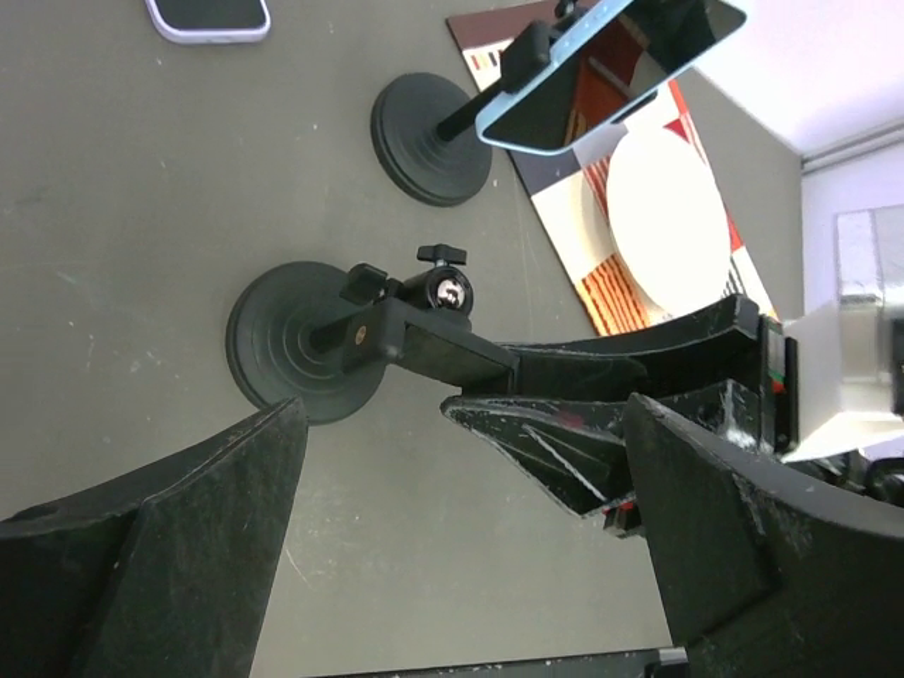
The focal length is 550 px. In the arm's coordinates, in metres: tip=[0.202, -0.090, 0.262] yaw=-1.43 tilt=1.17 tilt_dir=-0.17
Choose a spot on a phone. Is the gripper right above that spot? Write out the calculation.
Phone: at (187, 21)
Going straight down, the gripper lands at: (238, 432)
Error right in the image ≈ -0.057 m
Error up in the image ≈ 0.262 m
Image right, in the arm's axes = (cos(yaw), sin(yaw)) = (cos(-1.43), sin(-1.43)) = (0.140, -0.990)
Image up, in the arm's axes = (-sin(yaw), cos(yaw)) = (0.990, 0.140)
Move = error right × image right + error up × image up = -0.057 × (0.140, -0.990) + 0.262 × (0.990, 0.140) = (0.251, 0.093) m
Target = tip + move = (0.202, -0.090) + (0.251, 0.093) = (0.453, 0.003) m
Length of the move = √(0.251² + 0.093²) = 0.268 m
Lined up (within 0.02 m)? 0.268 ≥ 0.02, so no
